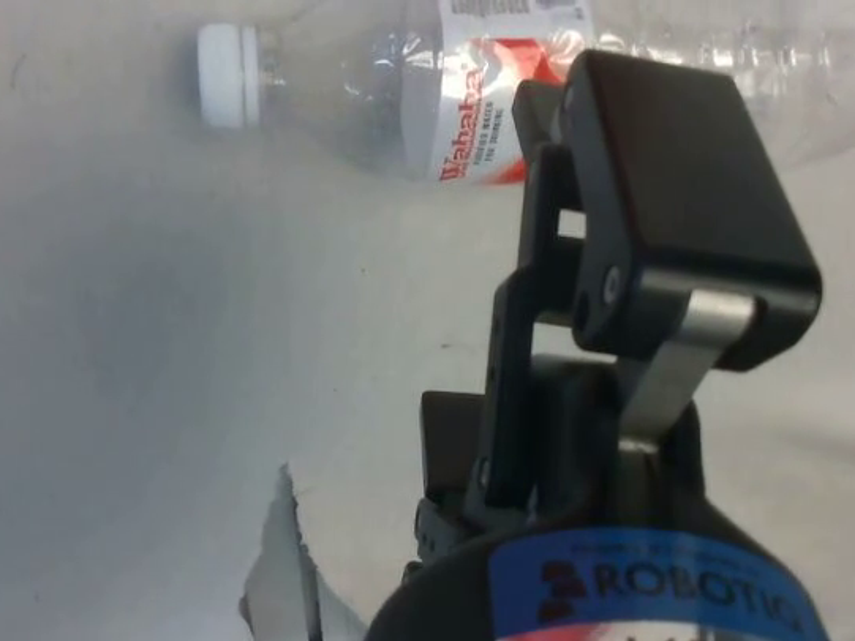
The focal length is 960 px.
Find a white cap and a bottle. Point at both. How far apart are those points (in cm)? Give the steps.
White cap: pixel (228, 46), depth: about 29.9 cm
Bottle: pixel (403, 86), depth: about 30.6 cm
Gap across the image: about 5.5 cm
Depth gap = 30.6 - 29.9 = 0.7 cm
Distance = sqrt(gap across the image^2 + depth gap^2) = sqrt(5.5^2 + 0.7^2) = 5.5 cm
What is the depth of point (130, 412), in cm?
43.6
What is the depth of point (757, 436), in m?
0.520
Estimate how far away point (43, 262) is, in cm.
37.9
